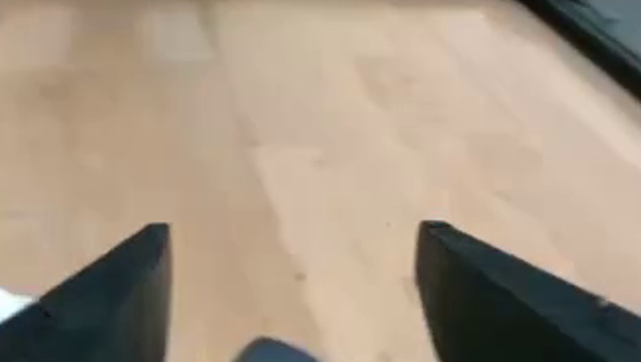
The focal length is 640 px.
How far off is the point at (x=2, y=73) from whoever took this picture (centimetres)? 35.0 centimetres.
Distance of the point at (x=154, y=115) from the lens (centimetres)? 35.2 centimetres.
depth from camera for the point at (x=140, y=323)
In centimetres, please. 8.1 centimetres.
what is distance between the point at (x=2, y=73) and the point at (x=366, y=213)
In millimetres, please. 225 millimetres.
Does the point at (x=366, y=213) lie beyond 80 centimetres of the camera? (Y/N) N.
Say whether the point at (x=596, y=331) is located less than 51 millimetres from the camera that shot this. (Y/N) N.
